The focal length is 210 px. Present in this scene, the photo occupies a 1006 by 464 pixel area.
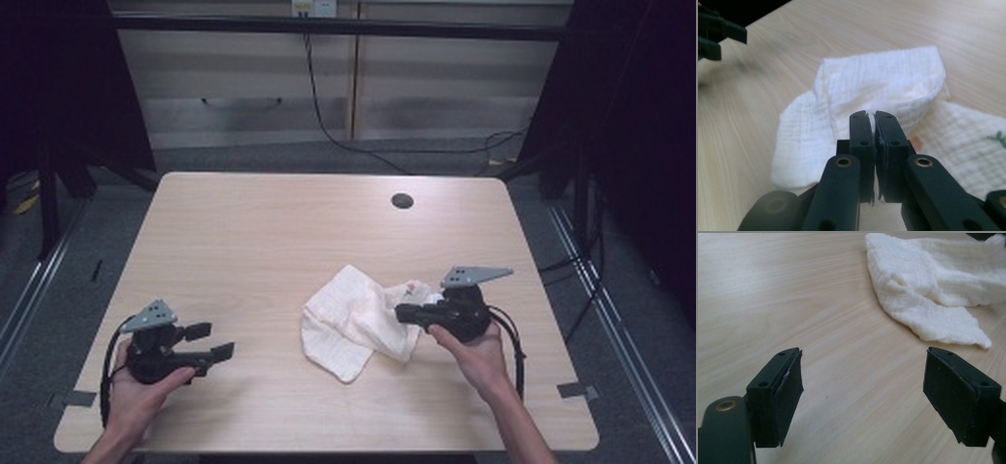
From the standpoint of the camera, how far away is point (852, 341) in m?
0.201

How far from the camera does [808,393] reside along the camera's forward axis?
0.157 m

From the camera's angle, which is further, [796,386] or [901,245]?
[901,245]

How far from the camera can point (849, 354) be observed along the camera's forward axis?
0.622ft

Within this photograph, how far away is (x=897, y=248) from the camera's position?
0.299 metres

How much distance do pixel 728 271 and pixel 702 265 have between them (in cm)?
2.5

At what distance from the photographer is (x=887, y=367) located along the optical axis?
0.194 metres

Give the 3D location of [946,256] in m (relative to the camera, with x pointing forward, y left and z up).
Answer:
(0.305, -0.136, 0.132)

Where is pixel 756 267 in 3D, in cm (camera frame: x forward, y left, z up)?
(22.4, 10.5, 8.9)

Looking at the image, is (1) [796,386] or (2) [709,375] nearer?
(1) [796,386]

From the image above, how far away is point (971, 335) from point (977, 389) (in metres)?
0.222

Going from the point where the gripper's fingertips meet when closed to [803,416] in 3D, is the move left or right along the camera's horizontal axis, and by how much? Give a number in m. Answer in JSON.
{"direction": "left", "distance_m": 0.039}

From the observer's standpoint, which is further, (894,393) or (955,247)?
(955,247)

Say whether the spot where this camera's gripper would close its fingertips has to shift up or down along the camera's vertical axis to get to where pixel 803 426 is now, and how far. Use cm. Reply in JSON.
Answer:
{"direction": "down", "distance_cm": 4.6}

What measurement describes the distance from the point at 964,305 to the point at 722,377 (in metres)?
0.306

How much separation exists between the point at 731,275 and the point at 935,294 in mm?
244

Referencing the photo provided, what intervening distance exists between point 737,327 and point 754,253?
0.116m

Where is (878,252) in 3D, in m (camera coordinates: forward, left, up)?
(0.274, -0.034, 0.125)

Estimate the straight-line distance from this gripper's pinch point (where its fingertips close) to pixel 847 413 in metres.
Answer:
0.060

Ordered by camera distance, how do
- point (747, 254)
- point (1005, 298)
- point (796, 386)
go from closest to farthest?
point (796, 386) < point (747, 254) < point (1005, 298)

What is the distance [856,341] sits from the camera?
7.95 inches

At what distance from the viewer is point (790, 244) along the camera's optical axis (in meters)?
0.271

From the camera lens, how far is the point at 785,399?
0.077m

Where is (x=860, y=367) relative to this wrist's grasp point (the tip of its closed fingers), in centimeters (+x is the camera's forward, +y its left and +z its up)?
(7.1, -0.2, -0.9)

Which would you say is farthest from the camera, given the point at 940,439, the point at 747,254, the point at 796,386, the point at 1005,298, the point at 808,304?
the point at 1005,298

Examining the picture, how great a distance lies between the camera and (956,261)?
301 millimetres

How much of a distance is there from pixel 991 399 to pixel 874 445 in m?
0.100
